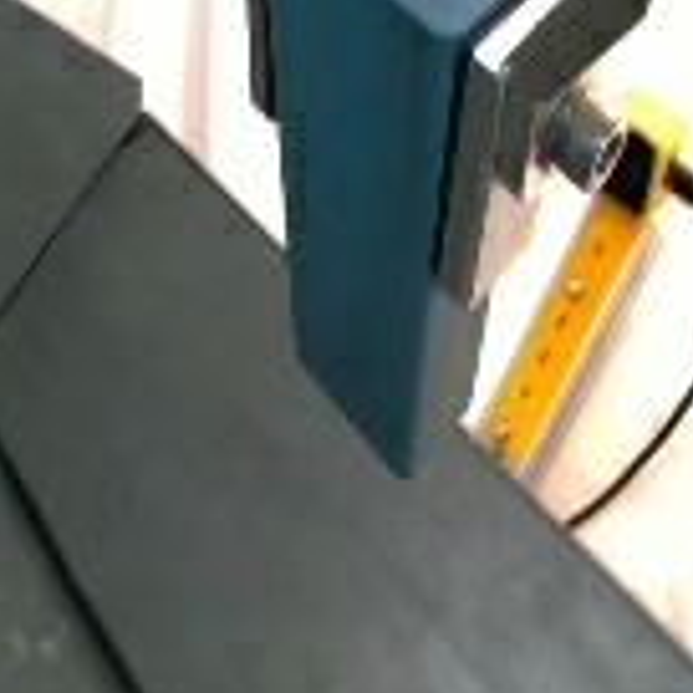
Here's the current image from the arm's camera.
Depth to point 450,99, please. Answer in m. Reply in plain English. Point 450,99 appears at a camera distance of 0.118 meters.
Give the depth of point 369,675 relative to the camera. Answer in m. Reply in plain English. The distance between the lens and point 369,675 is 0.377 meters.
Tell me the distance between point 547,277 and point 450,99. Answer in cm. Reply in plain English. The 3D distance between point 547,277 and point 450,99 comes to 44.7 centimeters.
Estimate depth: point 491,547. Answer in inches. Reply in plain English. In camera coordinates, point 491,547 has a depth of 16.2 inches.
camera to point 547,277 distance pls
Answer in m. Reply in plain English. From where the picture was taken, point 547,277 is about 0.548 meters away.
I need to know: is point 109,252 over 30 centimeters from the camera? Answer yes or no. yes
